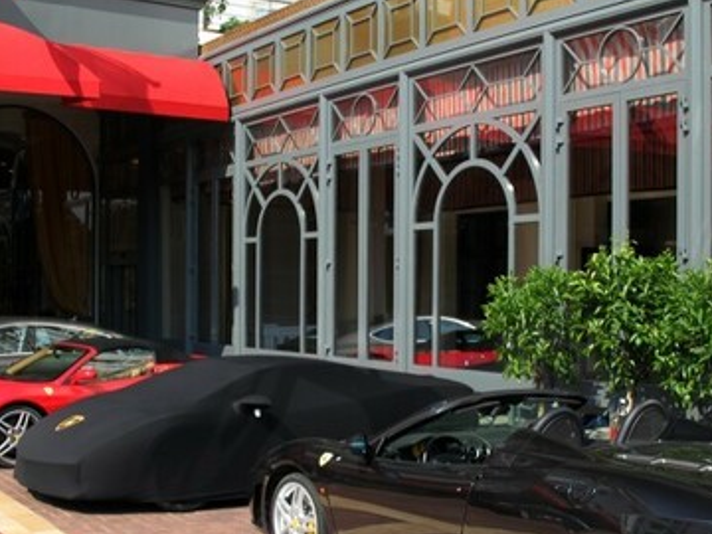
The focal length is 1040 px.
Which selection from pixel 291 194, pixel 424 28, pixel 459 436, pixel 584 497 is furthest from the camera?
pixel 291 194

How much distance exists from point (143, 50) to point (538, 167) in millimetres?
8644

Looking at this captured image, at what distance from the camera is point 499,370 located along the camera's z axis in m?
10.8

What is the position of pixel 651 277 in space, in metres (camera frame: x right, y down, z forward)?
(2.13, 0.08, 7.50)

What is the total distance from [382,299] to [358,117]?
2387mm

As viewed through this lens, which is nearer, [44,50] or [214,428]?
[214,428]

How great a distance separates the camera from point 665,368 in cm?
716

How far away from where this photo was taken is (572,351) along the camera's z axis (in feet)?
26.6

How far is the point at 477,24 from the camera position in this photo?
11348mm

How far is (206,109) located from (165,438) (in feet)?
28.8

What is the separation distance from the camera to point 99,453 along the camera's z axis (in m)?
7.81

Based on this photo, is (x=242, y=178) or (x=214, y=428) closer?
(x=214, y=428)

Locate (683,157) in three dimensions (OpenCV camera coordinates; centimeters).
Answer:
(281, -94, 896)

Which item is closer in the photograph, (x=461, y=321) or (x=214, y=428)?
(x=214, y=428)

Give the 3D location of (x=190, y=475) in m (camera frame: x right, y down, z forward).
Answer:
(-1.28, 1.62, 8.07)

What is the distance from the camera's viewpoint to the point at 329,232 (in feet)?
44.6

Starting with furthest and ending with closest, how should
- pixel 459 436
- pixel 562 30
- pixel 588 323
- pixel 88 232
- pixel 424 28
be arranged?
1. pixel 88 232
2. pixel 424 28
3. pixel 562 30
4. pixel 588 323
5. pixel 459 436

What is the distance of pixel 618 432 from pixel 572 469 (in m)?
0.94

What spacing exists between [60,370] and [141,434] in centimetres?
302

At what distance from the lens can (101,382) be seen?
1045 centimetres

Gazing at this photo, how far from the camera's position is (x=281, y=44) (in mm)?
14856

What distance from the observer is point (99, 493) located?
782 centimetres

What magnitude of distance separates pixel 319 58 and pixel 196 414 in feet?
23.6
